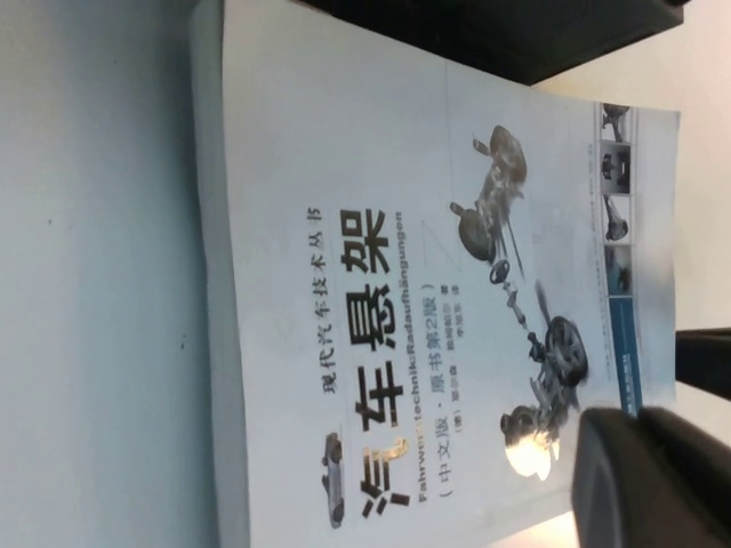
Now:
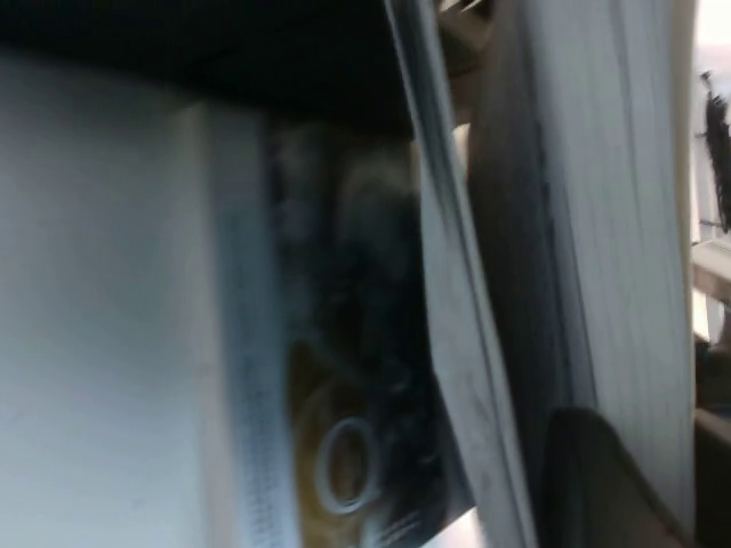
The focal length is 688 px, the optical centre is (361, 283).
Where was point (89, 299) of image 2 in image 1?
[160, 156]
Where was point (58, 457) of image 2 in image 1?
[112, 284]
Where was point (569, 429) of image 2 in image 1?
on the gripper
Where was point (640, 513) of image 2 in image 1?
on the gripper
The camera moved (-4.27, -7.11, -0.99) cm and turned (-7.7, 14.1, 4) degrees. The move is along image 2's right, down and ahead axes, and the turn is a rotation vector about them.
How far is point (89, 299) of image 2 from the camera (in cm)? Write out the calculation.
In image 1: (160, 156)
Lens distortion: small
Without the rotation = (160, 156) rotated by (7.7, -14.1, -4) degrees = (-68, 59)
Parallax in y = 59 − 299 = -240 px
Pixels from centre = 59 − 283 = -224 px
Depth = (focal length × move down − pixels from centre × move ahead) ÷ parallax = (688 × (-7.11) − (-224) × (-0.99)) ÷ (-240) = (-4891.68 − 221.76) ÷ (-240) = -5113.44 ÷ (-240) = 21.3 cm
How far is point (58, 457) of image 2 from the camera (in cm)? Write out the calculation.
In image 1: (112, 284)
Lens distortion: small
Without the rotation = (112, 284) rotated by (7.7, -14.1, -4) degrees = (-109, 211)
Parallax in y = 211 − 457 = -246 px
Pixels from centre = 211 − 283 = -72 px
Depth = (focal length × move down − pixels from centre × move ahead) ÷ parallax = (688 × (-7.11) − (-72) × (-0.99)) ÷ (-246) = (-4891.68 − 71.28) ÷ (-246) = -4962.96 ÷ (-246) = 20.2 cm
